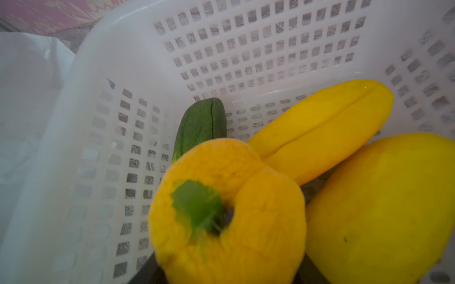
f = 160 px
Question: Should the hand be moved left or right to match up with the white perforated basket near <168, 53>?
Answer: Left

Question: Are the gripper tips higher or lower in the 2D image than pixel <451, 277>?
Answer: Higher

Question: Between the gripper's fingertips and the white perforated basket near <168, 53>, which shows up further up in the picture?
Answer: The white perforated basket near <168, 53>

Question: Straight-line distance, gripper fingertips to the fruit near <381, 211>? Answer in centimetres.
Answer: 8.2cm

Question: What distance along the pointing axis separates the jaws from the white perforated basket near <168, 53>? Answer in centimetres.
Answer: 9.6cm

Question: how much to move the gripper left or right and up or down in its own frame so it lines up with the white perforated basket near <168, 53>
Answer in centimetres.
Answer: Left by 5.1cm, up by 8.7cm

